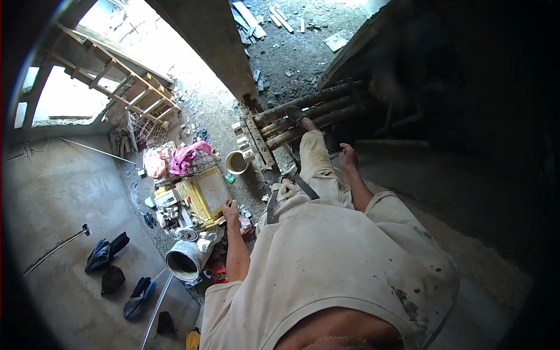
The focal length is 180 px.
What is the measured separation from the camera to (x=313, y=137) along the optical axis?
0.820 m

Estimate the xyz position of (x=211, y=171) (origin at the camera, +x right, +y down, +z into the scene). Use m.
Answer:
(-1.035, -0.105, 2.598)

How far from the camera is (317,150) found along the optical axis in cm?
73.5

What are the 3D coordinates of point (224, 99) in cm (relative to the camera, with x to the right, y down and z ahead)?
(-90.5, -129.0, 265.1)

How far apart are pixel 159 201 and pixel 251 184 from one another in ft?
4.728

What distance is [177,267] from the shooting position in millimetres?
2265

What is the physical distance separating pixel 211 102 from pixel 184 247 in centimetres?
230.2

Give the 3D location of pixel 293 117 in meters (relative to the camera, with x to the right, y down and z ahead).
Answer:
(0.099, -0.432, 1.219)

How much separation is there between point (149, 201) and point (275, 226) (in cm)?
338.6

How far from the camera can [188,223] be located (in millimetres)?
2260

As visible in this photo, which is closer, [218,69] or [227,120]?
[218,69]

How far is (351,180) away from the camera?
20.75 inches

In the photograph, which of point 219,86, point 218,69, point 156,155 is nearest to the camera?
point 218,69

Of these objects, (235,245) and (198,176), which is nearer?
(235,245)

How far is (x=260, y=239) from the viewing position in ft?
1.281

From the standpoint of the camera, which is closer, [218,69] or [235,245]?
[235,245]

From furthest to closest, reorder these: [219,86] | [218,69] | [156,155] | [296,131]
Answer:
[219,86]
[156,155]
[296,131]
[218,69]

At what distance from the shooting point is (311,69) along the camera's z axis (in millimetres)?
2648

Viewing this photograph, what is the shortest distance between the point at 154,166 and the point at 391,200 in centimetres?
245.0

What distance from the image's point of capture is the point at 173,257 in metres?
2.187

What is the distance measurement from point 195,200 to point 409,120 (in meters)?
2.957

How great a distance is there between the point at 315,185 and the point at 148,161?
2.250 metres

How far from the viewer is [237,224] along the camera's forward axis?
577mm
